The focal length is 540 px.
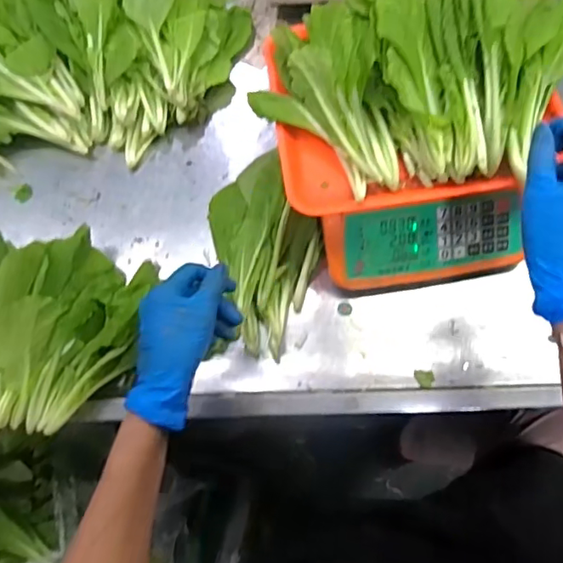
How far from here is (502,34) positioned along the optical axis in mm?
461

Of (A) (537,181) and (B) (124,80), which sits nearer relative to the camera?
(A) (537,181)

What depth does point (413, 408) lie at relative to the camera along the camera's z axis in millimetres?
543

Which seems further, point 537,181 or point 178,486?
point 178,486

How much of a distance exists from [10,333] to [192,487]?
31.8cm

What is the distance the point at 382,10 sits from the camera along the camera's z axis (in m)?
0.475

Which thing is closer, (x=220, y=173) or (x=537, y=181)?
(x=537, y=181)

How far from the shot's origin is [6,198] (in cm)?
69.1

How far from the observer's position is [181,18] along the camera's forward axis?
683mm

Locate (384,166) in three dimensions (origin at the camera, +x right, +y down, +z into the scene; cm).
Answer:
(10.1, -11.2, 51.1)

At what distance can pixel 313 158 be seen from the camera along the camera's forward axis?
0.545 meters

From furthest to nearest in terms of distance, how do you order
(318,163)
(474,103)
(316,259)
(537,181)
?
(316,259), (318,163), (474,103), (537,181)

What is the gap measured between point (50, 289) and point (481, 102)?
18.14 inches

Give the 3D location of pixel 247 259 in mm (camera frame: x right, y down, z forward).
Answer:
(-33, -25, 593)

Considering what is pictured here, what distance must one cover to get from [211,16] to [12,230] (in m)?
0.359

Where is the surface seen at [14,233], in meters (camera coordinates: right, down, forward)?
(-0.310, -0.059, 0.680)

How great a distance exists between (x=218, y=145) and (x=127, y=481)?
16.37 inches

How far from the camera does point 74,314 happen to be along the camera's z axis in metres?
0.565

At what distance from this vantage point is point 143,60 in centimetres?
66.9

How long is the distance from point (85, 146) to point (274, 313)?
32.3 centimetres

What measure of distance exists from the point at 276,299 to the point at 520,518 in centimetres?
33.8

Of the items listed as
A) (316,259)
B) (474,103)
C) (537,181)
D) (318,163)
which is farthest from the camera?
(316,259)

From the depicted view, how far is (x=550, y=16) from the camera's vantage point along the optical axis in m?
0.477
